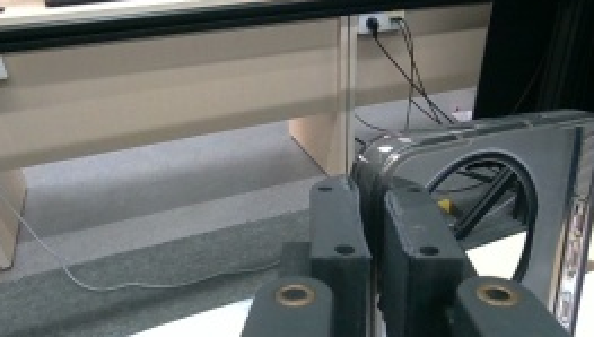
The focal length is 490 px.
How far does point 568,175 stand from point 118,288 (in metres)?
1.502

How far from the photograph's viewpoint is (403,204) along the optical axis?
93mm

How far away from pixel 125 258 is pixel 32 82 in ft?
1.949

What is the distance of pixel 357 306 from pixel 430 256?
0.015 m

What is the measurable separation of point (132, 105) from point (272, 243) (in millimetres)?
615

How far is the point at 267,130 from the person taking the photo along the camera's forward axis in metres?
2.423

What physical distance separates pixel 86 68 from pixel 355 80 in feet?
2.762

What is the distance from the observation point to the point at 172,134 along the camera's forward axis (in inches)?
62.80

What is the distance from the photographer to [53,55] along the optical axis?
1374 mm

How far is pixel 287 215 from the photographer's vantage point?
69.69 inches

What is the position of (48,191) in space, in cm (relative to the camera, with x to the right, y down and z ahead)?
(-98.0, 9.1, 199.1)

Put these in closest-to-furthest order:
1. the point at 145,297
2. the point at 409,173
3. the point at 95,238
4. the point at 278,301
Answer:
the point at 278,301 < the point at 409,173 < the point at 145,297 < the point at 95,238

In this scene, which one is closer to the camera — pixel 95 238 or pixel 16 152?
pixel 16 152

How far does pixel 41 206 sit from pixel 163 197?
0.451 m

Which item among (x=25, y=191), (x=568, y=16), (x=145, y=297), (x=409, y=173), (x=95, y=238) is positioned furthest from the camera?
(x=25, y=191)

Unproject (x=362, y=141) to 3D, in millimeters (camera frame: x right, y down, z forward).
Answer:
(292, -118, 2158)

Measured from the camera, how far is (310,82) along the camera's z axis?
5.451 ft

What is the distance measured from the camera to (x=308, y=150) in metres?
2.153

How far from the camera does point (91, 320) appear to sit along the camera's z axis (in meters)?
1.375

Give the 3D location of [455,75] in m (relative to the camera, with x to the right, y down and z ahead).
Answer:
(0.587, -0.342, 1.793)

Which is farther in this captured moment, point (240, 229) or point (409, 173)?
point (240, 229)

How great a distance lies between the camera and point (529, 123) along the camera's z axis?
0.138 m

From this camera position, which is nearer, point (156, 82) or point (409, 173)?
point (409, 173)
